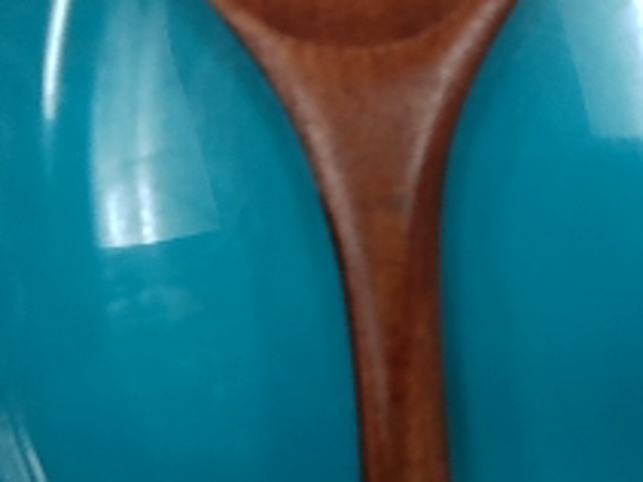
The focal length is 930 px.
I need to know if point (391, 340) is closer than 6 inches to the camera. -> Yep
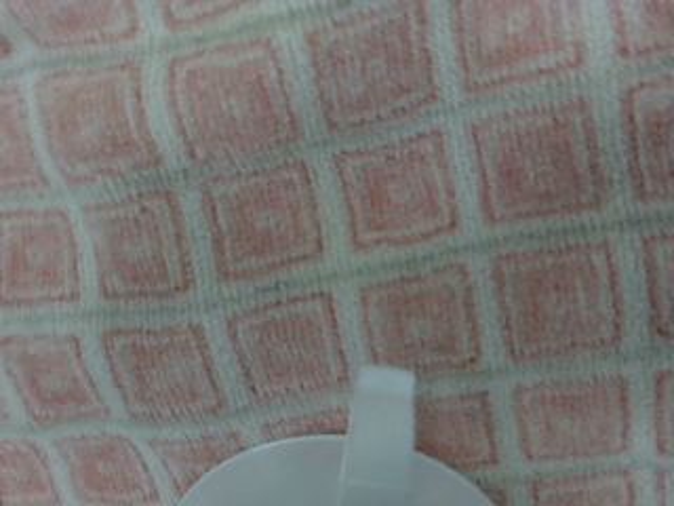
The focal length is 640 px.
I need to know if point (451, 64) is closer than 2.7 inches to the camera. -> Nope
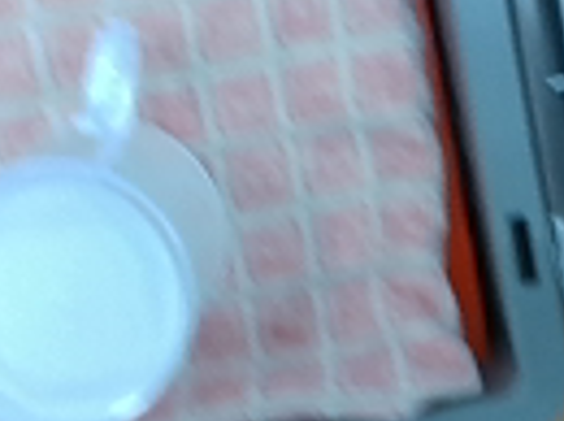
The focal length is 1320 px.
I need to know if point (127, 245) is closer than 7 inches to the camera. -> Nope
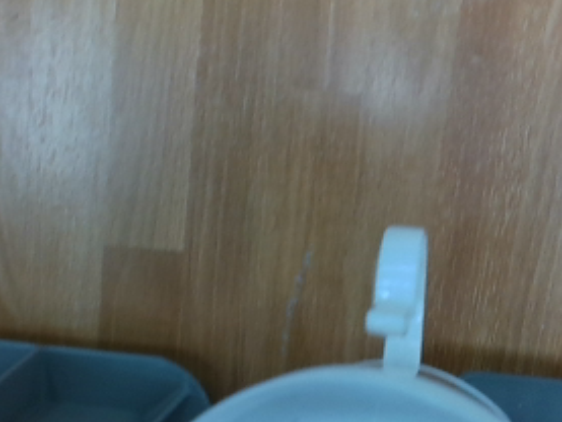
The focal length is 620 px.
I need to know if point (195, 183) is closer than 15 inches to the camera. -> Yep
